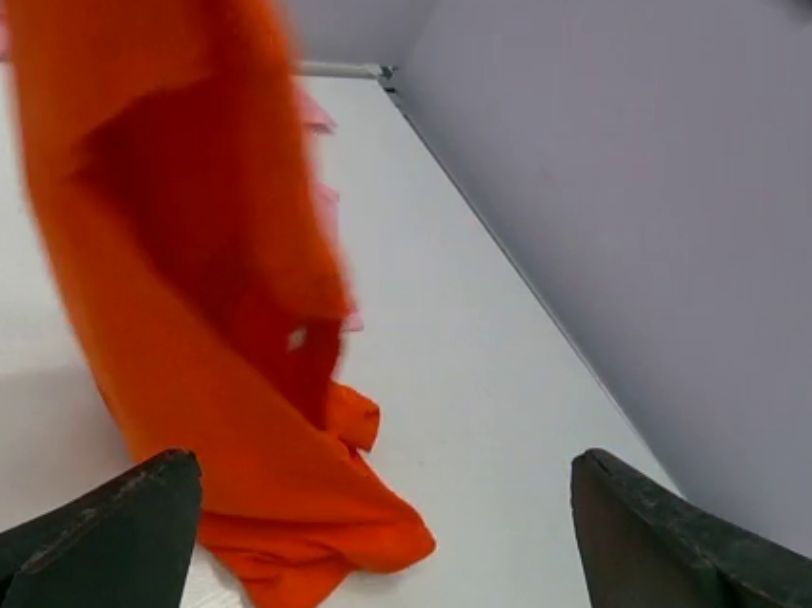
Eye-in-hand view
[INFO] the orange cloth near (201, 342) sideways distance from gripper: left by 10.1 centimetres
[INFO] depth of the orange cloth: 37.5 centimetres
